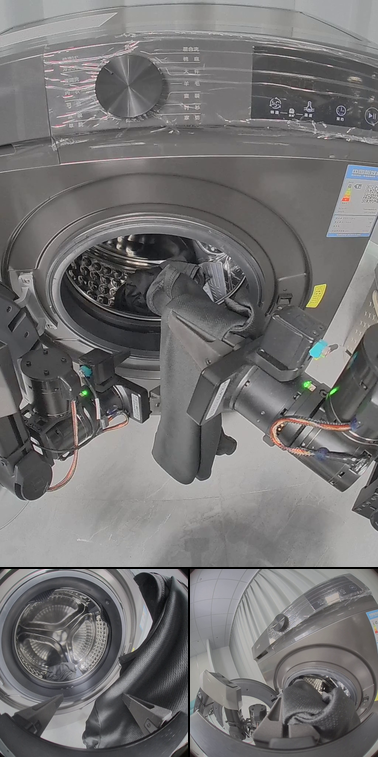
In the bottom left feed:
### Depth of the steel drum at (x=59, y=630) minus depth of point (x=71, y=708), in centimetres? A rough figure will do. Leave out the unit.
10

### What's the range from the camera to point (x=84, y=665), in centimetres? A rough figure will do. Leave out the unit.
49

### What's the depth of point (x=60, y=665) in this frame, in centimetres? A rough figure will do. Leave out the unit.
27

